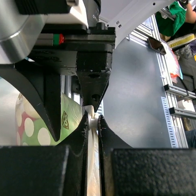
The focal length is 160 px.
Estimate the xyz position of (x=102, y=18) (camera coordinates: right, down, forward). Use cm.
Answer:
(2.0, -36.6, 73.8)

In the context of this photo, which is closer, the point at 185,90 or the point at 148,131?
the point at 148,131

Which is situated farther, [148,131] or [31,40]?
[148,131]

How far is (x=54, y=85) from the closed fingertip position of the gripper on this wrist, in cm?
5.3

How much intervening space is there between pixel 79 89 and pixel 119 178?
49.8cm

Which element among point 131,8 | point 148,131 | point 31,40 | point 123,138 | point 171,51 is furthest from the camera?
point 171,51

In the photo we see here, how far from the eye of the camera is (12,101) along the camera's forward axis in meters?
0.397

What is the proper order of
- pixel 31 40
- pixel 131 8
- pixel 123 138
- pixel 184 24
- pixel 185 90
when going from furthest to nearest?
pixel 184 24 > pixel 185 90 > pixel 123 138 > pixel 131 8 > pixel 31 40

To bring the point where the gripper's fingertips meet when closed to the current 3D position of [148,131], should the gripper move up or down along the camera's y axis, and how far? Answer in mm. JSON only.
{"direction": "down", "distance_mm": 115}

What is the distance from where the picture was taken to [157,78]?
803 mm

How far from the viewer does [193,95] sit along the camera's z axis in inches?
34.89

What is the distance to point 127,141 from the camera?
551 millimetres

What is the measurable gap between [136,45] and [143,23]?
0.769 feet

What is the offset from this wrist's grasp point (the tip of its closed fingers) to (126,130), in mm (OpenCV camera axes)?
(106, 95, 419)

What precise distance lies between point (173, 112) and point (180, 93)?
15.0 cm

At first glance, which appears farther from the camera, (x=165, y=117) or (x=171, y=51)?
(x=171, y=51)

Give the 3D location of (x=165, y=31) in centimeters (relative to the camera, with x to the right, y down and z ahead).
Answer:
(57.5, -56.1, 135.1)

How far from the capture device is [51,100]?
0.529ft

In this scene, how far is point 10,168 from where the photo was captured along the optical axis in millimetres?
31

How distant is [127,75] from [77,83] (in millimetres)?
261

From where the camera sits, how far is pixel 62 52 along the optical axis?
0.101 meters

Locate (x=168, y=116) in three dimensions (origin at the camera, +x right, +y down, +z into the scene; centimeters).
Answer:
(32.6, 8.6, 73.5)

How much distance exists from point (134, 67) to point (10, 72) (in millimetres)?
669

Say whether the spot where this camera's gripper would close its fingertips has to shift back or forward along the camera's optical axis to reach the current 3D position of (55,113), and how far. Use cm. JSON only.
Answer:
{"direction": "forward", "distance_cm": 2.4}

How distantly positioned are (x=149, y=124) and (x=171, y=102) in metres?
0.229

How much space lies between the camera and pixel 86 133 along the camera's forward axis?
10.0 centimetres

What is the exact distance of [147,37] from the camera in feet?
2.968
